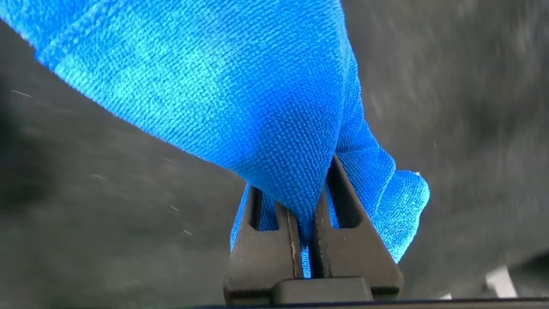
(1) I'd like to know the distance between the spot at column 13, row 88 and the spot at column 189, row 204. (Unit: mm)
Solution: About 147 millimeters apart.
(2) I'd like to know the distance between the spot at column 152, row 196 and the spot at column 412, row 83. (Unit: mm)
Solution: About 266 millimeters apart.
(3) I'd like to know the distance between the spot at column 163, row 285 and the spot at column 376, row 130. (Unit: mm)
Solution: About 250 millimeters apart.
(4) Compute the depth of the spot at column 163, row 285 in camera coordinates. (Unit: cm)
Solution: The camera is 25.1 centimeters from the spot at column 163, row 285.
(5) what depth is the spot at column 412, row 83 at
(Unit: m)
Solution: 0.275 meters from the camera.
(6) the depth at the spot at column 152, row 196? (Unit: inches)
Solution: It's roughly 9.0 inches from the lens.
